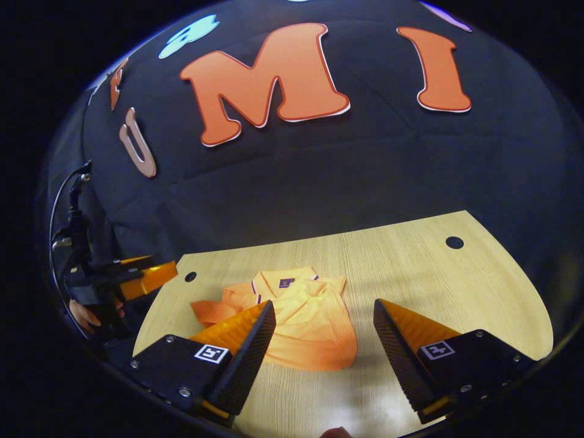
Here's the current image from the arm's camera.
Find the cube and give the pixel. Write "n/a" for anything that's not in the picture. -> n/a
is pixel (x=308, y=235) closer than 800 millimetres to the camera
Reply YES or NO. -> YES
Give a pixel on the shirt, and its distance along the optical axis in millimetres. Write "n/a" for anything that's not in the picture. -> (x=308, y=331), 305 millimetres
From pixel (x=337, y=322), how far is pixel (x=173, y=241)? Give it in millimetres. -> 731
